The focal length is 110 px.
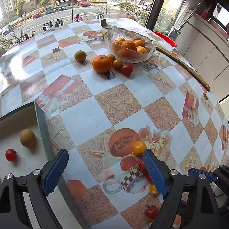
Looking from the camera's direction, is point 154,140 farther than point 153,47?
No

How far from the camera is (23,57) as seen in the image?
0.206 meters

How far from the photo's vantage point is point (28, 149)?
0.417ft

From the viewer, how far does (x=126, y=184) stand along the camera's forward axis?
0.453 feet

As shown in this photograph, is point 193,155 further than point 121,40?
No

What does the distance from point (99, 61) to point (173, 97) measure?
0.176 m

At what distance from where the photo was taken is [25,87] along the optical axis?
0.564 feet

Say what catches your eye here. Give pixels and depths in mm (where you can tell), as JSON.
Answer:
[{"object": "red cherry tomato", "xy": [11, 154]}, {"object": "grey tray", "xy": [41, 123], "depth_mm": 127}]

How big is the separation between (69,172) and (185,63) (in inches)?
16.98

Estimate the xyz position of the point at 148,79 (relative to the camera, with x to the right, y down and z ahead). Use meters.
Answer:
(0.076, -0.080, 0.227)

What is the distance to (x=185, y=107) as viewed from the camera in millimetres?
218

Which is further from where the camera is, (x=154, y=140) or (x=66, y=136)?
(x=154, y=140)

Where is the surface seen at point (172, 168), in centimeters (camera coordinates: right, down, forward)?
(10.7, 9.4, 15.8)

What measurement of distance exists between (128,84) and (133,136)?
0.340 feet

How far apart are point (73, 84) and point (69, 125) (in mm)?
80

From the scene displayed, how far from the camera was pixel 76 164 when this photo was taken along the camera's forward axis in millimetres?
138

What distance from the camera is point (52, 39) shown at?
0.250 m

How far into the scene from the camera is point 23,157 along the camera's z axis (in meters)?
0.119
